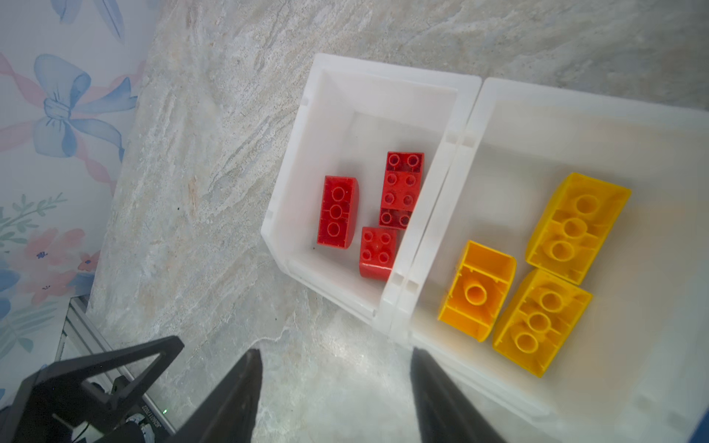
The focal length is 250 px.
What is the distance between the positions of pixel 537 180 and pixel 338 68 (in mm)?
174

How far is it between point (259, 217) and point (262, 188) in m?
0.035

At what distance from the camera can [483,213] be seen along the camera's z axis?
208 millimetres

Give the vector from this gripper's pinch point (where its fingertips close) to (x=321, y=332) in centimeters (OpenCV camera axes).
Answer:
(-1.6, 6.2, 17.6)

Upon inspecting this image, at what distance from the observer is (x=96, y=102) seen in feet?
1.405

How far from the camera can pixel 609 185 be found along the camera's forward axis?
0.521ft

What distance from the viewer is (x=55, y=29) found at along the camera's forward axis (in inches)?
14.32

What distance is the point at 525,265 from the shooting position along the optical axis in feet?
0.635

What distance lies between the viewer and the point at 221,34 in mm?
348

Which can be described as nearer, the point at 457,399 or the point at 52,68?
the point at 457,399

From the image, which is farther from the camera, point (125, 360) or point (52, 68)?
point (52, 68)

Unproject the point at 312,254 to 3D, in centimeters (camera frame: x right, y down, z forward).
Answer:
(-2.5, 3.2, 25.6)

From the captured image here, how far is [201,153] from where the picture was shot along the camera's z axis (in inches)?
14.09

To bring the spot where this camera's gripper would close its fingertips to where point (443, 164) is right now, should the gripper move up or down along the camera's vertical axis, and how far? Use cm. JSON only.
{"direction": "up", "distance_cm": 8.3}

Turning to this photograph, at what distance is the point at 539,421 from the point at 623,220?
0.134 meters

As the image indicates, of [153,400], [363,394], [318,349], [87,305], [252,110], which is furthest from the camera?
[87,305]

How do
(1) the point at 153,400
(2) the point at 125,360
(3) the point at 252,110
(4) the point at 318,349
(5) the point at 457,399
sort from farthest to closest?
(1) the point at 153,400 → (3) the point at 252,110 → (4) the point at 318,349 → (2) the point at 125,360 → (5) the point at 457,399

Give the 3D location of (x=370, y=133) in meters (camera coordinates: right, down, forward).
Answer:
(0.034, -0.084, 0.251)

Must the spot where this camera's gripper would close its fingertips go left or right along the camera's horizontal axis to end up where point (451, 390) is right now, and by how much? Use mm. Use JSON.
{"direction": "right", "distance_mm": 33}

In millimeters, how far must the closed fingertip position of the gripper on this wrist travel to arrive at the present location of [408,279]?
79

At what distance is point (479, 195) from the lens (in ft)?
0.687

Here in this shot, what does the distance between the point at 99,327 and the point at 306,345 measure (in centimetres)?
44.7

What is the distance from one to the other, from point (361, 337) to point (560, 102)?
22.7 centimetres

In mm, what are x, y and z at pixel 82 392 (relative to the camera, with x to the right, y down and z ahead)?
(-181, 114, 177)

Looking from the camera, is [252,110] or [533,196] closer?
[533,196]

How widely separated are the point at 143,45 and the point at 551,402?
2.306 ft

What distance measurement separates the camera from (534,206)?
0.194m
